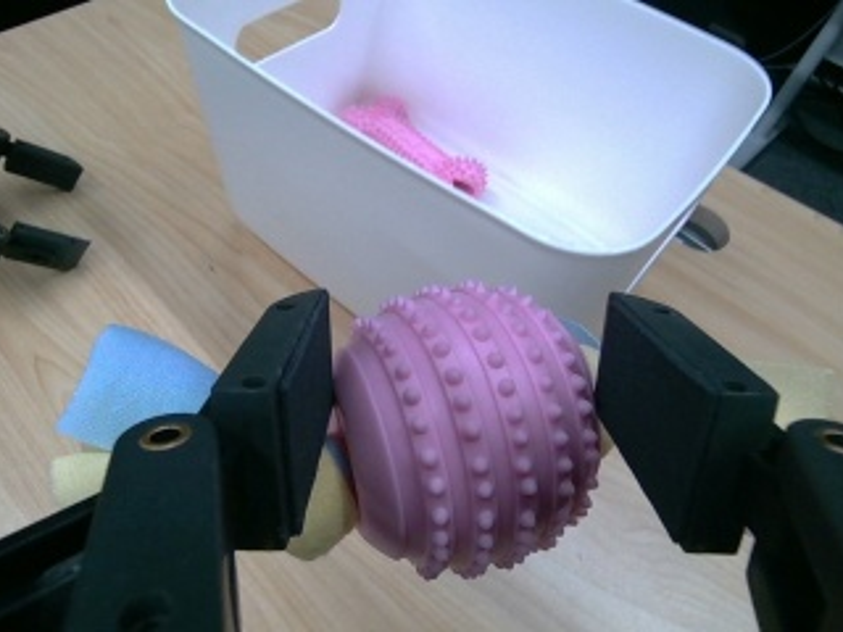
Operator: How wide does the rubber ball at column 464, row 430 measure? Roughly is fine.
Robot: 0.04 metres
Operator: Tell me how far into the scene the rubber ball at column 464, row 430 sits, measured from the camera. Roughly is fine.
Robot: 0.09 metres
